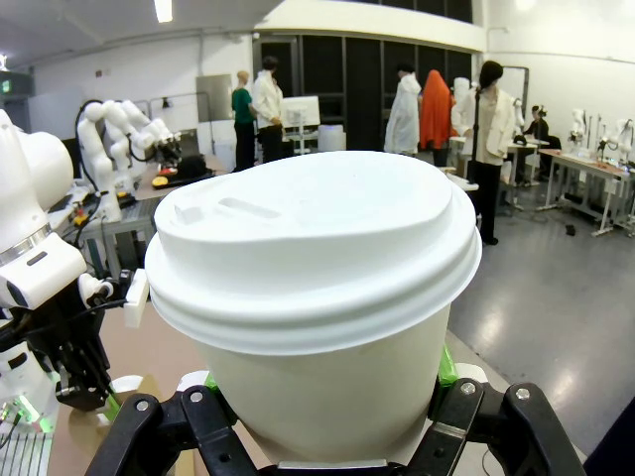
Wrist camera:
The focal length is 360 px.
1. Can you tell me which is farther away, point (592,254) or point (254,135)?
point (254,135)
2. Compute the depth of point (324,146) in camera coordinates.
roughly 481 cm
3. Let me know the depth of point (272,20).
roughly 545 cm
4. Find the distance between point (628,283) and the camera.
roughly 244 cm
